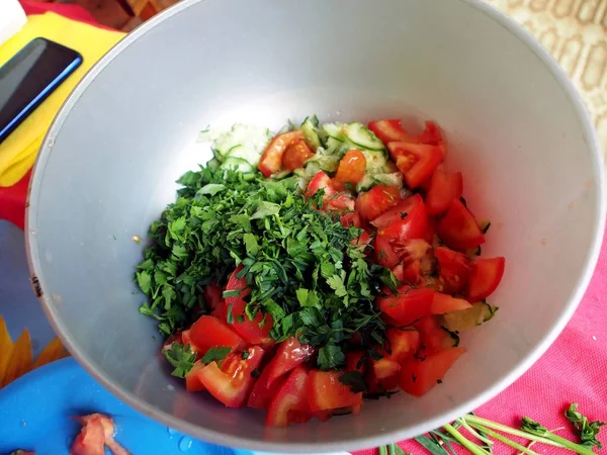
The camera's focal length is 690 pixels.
Q: Looking at this photo, what's the depth of the sliced cucumber @ (242, 143) (cm)?
A: 46.3
Q: Please report the distance between the lens and the chopped parsley. I need it in cm.
A: 38.6
Q: Tell me the distance between the chopped parsley @ (269, 260) and the chopped tomato @ (241, 315). I need it in cm.
A: 3.5
Q: What's the distance to the chopped tomato @ (241, 315) from the camera position (cm)?
A: 37.8
Q: Which is more close to camera, the surface at (601, 274) or the cucumber slice with green peel @ (468, 316)?
A: cucumber slice with green peel @ (468, 316)
